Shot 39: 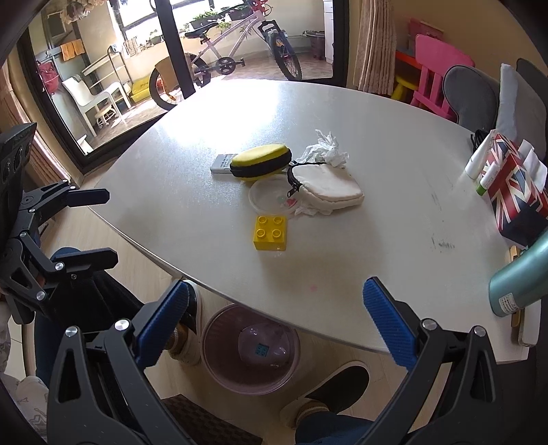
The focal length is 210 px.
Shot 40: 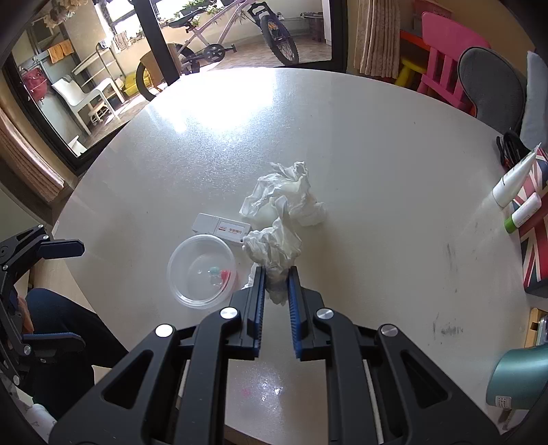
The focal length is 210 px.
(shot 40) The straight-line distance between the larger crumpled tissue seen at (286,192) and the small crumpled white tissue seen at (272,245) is 0.064m.
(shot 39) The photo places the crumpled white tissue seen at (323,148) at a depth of 0.267m.
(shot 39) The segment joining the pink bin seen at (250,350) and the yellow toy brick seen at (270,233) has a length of 0.482m.
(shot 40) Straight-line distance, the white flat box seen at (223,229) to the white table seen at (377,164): 0.175m.
